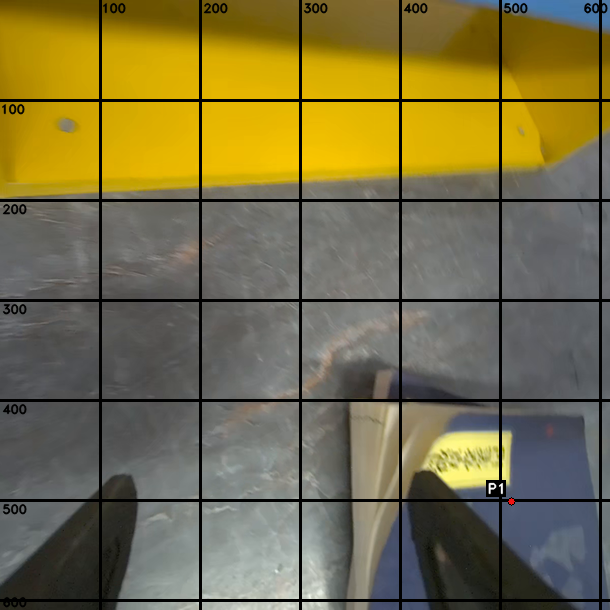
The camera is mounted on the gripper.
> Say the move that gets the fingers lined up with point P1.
The sideways and vertical offset from the gripper's axis to point P1 is 6.1 inches right and 4.5 inches down.
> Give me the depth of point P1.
Point P1 lies at roughly 8.5 inches from the camera.
